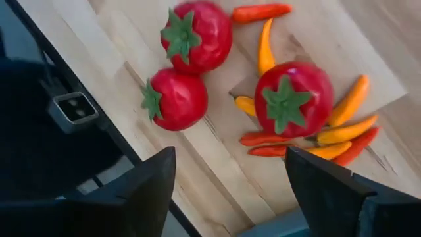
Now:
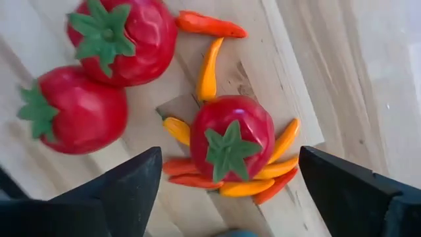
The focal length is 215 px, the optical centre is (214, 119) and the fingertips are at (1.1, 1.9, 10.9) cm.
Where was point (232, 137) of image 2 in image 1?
[286, 91]
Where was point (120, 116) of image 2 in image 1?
[201, 96]
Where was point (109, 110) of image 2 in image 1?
[193, 92]
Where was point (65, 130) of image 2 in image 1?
[167, 109]
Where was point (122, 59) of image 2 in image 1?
[194, 50]
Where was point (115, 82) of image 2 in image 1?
[193, 70]
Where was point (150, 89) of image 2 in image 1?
[222, 78]
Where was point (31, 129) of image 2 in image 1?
[148, 115]
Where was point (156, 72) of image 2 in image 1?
[219, 55]
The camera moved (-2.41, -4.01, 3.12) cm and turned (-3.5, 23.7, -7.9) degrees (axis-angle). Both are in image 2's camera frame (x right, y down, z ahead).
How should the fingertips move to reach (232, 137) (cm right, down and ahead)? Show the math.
Same point in image 1: (286, 91)
Lens distortion: small
Without the rotation = (286, 91) rotated by (3.5, -23.7, 7.9) degrees = (199, 83)
Parallax in y = 83 - 137 = -54 px
Pixels from centre = 83 - 119 = -36 px
Depth = (focal length * move down - pixels from centre * move ahead) / parallax = (215 * (-4.01) - (-36) * 3.12) / (-54) = (-862.15 - (-112.32)) / (-54) = -749.83 / (-54) = 13.9 cm
Right of the camera = (x - centre x) * depth / focal length = (232 - 214) * 13.9 / 215 = 1.2 cm
Down from the camera = (y - centre y) * depth / focal length = (137 - 119) * 13.9 / 215 = 1.2 cm
Offset = (right, down, depth) - fingertips = (1.2, 1.2, 13.9) - (1.1, 1.9, 10.9) = (0.1, -0.7, 3.0) cm
Between the fingers? no
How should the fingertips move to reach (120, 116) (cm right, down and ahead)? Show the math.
Same point in image 1: (201, 96)
Lens distortion: small
Without the rotation = (201, 96) rotated by (3.5, -23.7, 7.9) degrees = (108, 70)
Parallax in y = 70 - 116 = -46 px
Pixels from centre = 70 - 119 = -49 px
Depth = (focal length * move down - pixels from centre * move ahead) / parallax = (215 * (-4.01) - (-49) * 3.12) / (-46) = (-862.15 - (-152.88)) / (-46) = -709.27 / (-46) = 15.4 cm
Right of the camera = (x - centre x) * depth / focal length = (120 - 214) * 15.4 / 215 = -6.7 cm
Down from the camera = (y - centre y) * depth / focal length = (116 - 119) * 15.4 / 215 = -0.2 cm
Offset = (right, down, depth) - fingertips = (-6.7, -0.2, 15.4) - (1.1, 1.9, 10.9) = (-7.8, -2.1, 4.5) cm
Between the fingers? no
